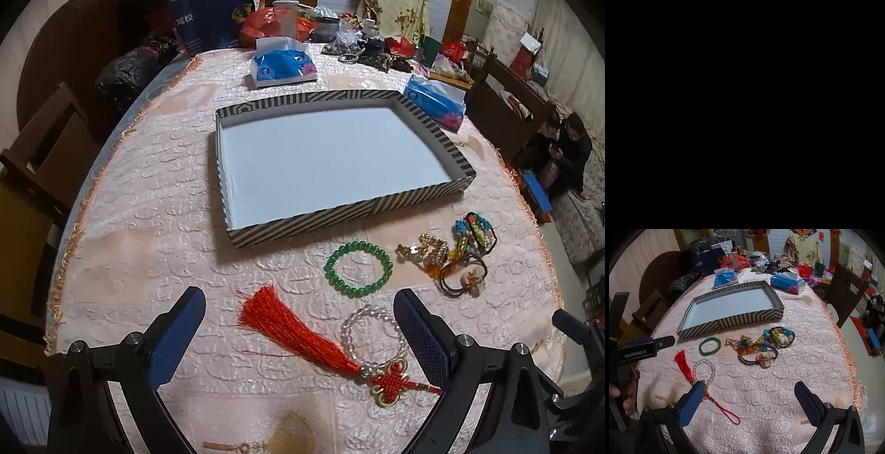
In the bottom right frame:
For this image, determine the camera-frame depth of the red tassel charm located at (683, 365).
roughly 246 mm
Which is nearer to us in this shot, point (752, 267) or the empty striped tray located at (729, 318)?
the empty striped tray located at (729, 318)
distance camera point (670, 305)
roughly 788 mm
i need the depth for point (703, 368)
roughly 236 mm
